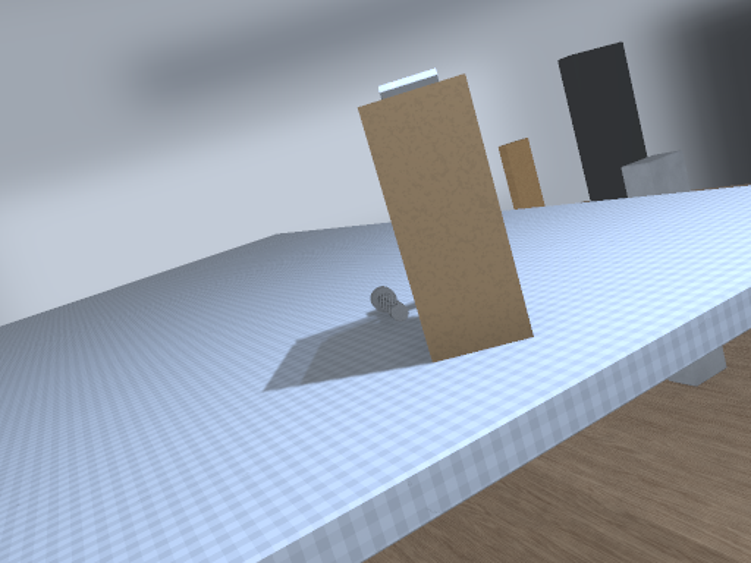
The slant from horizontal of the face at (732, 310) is 90°.
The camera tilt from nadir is 80°.
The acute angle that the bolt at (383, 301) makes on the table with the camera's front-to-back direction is 8°.
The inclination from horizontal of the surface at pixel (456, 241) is 90°.
